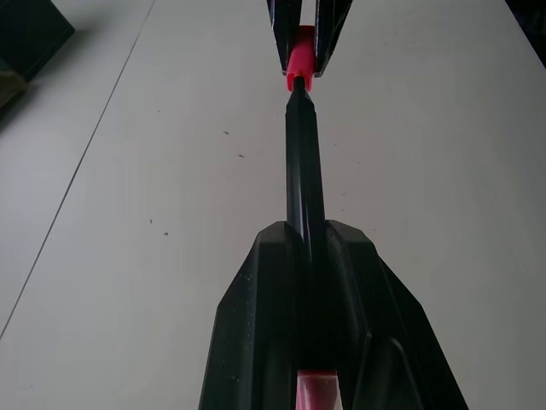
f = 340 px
distance between the spot at [306, 285] and the spot at [96, 284] (cm)	18.6
farthest of the spot at [402, 288] and the spot at [81, 268]	spot at [81, 268]
closer one (the spot at [10, 79], the spot at [152, 285])	spot at [152, 285]
viewer distance to the spot at [96, 284] (cm)	21.6
depth of the spot at [320, 186] (cm)	9.8
